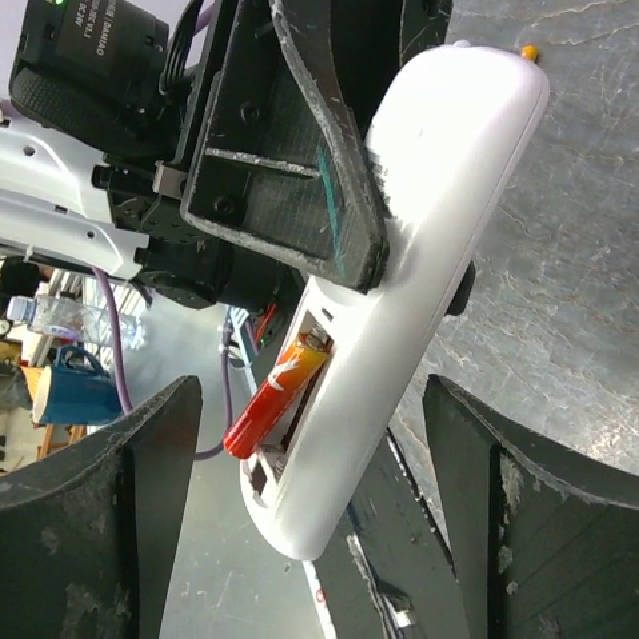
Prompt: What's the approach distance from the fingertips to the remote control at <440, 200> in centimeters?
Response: 0.9

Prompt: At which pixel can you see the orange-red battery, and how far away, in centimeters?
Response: <280, 387>, 14.5 centimetres

